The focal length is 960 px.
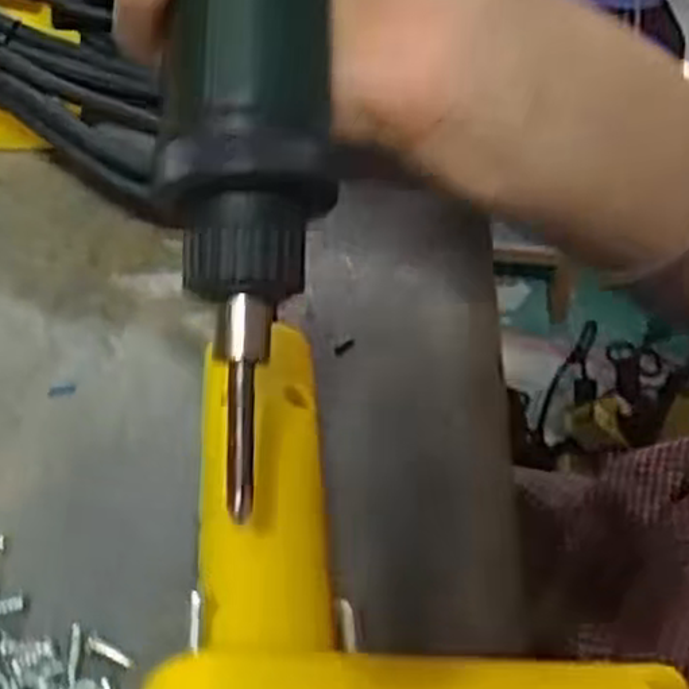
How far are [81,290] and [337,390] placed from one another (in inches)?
3.91

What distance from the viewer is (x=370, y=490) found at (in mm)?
308

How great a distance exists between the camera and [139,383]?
1.029 feet

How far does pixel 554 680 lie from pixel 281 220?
0.114m

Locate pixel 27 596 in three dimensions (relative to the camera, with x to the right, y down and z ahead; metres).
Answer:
(-0.088, 0.069, 0.261)

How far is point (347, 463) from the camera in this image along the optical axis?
1.028ft

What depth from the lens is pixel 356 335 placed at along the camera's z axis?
34.7 centimetres

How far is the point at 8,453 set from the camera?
289mm

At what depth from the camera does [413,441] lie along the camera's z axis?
32.5 centimetres

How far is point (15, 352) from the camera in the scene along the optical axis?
0.315m

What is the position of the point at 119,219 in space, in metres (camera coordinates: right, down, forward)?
(-0.091, -0.051, 0.372)

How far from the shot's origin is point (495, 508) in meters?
0.311

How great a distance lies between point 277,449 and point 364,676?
6.5 cm

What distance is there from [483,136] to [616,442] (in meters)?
0.943

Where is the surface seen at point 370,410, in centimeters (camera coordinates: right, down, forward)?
(0.7, 2.1, 32.9)

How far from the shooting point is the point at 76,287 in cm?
33.9
